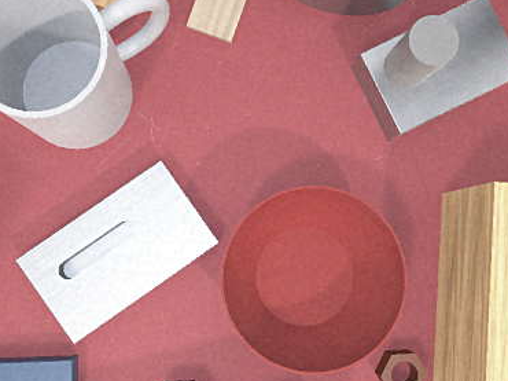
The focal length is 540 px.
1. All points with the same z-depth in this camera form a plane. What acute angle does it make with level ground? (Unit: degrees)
7
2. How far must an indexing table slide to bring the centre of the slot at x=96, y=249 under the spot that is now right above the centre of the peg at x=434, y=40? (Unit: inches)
8.5
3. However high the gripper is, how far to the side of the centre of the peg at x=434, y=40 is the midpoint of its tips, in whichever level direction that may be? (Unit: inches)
7.1
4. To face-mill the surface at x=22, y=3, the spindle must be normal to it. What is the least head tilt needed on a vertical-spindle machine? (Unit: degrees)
90
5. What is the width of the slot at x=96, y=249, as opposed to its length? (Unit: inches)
0.4
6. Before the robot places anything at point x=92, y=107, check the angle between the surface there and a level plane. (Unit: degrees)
90
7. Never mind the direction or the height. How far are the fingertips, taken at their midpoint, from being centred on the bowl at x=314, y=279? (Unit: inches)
1.8
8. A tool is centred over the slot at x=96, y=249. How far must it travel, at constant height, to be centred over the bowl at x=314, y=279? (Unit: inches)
5.0
